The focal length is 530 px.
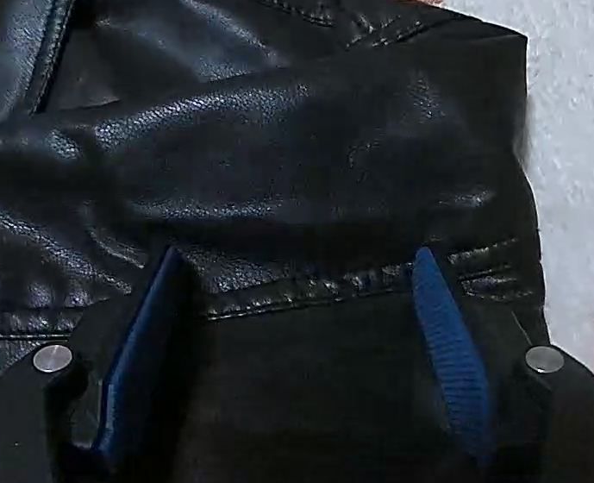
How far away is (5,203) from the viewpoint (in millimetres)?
117

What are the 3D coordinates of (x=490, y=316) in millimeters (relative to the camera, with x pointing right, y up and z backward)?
(34, -15, -90)

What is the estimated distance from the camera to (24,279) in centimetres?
11.7

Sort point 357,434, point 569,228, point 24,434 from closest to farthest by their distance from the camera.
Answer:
point 24,434
point 357,434
point 569,228

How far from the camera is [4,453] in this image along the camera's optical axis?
58 millimetres

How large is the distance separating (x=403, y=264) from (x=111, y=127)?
0.074 metres

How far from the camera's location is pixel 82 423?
69 mm

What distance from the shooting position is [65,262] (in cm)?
11.8

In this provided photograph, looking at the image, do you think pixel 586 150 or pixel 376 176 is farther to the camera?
pixel 586 150

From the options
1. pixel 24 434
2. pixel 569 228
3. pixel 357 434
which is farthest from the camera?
pixel 569 228

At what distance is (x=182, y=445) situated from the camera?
0.103m

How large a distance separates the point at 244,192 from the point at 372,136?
31mm

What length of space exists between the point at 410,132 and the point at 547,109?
0.064 metres

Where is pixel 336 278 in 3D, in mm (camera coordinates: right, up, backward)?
(9, -8, -120)

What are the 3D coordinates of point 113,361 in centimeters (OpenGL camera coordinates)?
(-2.9, -2.0, -8.0)

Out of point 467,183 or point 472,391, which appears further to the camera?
point 467,183

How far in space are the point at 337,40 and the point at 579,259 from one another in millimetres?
93

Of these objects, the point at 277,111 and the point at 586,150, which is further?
the point at 586,150

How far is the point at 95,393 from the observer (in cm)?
7.4

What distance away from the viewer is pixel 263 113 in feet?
0.372

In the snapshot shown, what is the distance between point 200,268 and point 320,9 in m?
0.086

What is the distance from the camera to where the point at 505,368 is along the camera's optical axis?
0.078 m

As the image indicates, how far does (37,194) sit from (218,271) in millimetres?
48
